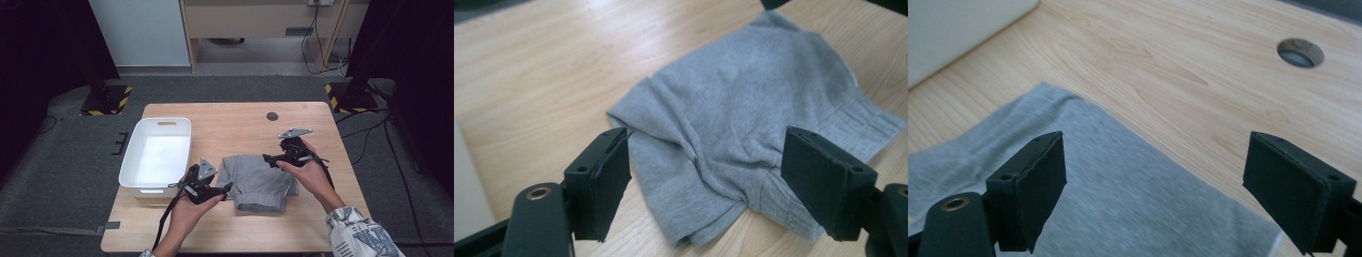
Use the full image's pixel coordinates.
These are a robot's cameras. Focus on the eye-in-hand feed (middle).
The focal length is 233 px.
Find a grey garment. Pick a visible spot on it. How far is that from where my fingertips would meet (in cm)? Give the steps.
Where the fingertips would meet: at (703, 142), depth ≈ 11.2 cm
Grey garment: at (754, 133), depth ≈ 18.8 cm
Ahead = object depth − fingertip depth = 18.8 − 11.2 = 7.6 cm
Right of the fingertips ≈ 4.9 cm
Down from the fingertips ≈ -0.2 cm
Straight-line distance = √(ahead² + right² + down²) = √(7.6² + 4.9² + (-0.2)²) = 9.0 cm
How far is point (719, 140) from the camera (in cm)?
20.2
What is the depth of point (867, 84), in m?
0.276
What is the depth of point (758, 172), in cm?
17.3
